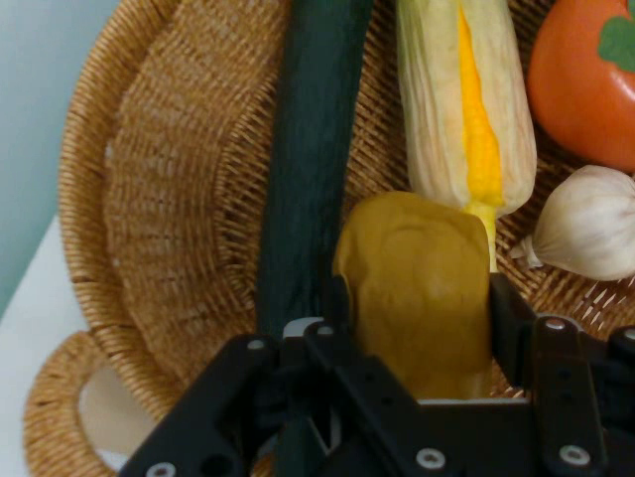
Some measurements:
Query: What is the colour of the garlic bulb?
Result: The garlic bulb is whitish.
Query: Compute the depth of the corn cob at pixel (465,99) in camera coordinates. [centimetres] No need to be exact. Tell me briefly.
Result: Estimated at 25cm.
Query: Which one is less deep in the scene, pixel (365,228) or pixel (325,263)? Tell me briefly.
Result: Going with pixel (365,228).
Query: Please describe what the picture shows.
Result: A black gripper is positioned at a yellow-brown, potato-like object above a woven basket that also holds a long dark green vegetable, an ear of corn, a garlic bulb and a tomato-like item.
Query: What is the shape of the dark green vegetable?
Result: It is long and roughly cylindrical.
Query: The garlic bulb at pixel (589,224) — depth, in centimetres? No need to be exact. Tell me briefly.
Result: I'd estimate 24cm.
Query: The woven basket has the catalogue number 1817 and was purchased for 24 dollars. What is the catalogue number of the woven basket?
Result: The number is 1817.
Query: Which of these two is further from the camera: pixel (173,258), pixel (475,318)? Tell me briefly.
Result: I think pixel (173,258).
